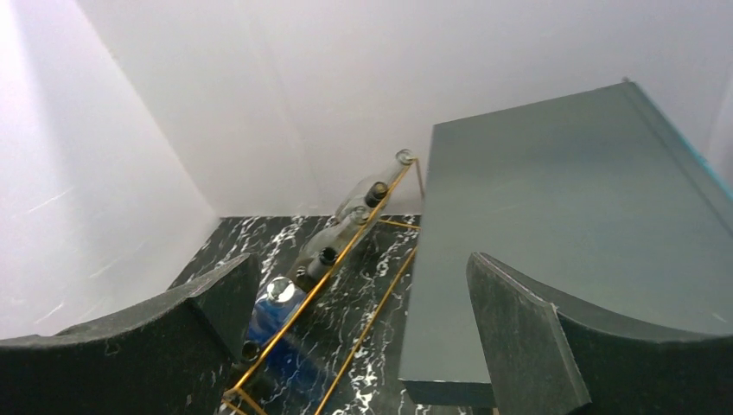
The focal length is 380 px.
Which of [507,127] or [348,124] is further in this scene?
[348,124]

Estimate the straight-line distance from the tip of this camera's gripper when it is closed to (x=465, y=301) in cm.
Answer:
22.7

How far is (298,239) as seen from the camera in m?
0.986

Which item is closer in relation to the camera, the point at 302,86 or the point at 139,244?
the point at 302,86

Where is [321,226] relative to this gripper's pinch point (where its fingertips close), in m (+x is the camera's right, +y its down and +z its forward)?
(-0.115, 0.024, 0.851)

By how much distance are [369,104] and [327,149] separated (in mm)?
166

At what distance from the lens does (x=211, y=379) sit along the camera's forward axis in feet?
0.340

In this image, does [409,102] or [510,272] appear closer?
[510,272]

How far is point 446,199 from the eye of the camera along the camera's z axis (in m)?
0.466

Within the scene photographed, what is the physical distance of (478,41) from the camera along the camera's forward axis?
25.66 inches

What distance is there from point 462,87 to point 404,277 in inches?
15.60

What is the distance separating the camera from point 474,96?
0.715m

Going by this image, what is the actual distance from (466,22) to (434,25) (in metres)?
0.055

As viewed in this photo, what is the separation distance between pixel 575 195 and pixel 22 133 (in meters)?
0.975

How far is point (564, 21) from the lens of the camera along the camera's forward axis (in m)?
0.593

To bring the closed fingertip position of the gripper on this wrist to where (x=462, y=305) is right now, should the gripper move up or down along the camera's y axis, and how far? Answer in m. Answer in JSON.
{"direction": "down", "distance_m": 0.068}

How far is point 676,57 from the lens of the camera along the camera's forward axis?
0.581 meters

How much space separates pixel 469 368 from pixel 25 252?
34.79 inches

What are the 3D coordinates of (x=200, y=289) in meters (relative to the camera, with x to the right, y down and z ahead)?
(-0.045, 0.021, 0.101)

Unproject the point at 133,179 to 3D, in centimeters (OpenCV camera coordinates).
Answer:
(-59.3, -8.1, 94.4)

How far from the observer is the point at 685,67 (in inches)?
23.07

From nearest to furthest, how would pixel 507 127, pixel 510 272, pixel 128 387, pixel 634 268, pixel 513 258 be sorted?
pixel 128 387
pixel 510 272
pixel 634 268
pixel 513 258
pixel 507 127

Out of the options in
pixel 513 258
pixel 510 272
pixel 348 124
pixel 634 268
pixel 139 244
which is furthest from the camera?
pixel 139 244

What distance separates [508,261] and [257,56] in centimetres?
68.6

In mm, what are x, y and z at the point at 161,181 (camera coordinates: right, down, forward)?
(-561, -82, 1015)

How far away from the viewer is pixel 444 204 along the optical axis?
0.459 m

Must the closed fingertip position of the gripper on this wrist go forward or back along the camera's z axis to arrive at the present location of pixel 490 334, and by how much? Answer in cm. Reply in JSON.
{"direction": "back", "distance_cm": 2.8}
